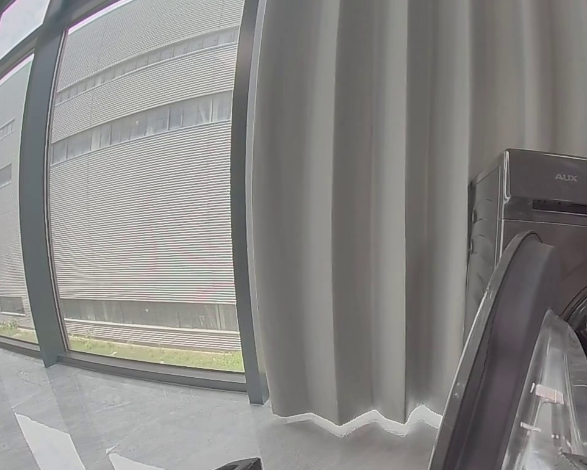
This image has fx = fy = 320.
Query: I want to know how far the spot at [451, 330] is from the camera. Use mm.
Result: 850mm
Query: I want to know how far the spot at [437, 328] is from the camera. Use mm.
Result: 890mm
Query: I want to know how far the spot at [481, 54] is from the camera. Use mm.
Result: 799mm
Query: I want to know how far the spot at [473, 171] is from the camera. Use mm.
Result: 807mm
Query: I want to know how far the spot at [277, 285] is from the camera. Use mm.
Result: 1031mm
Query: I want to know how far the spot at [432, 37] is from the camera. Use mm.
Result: 846mm
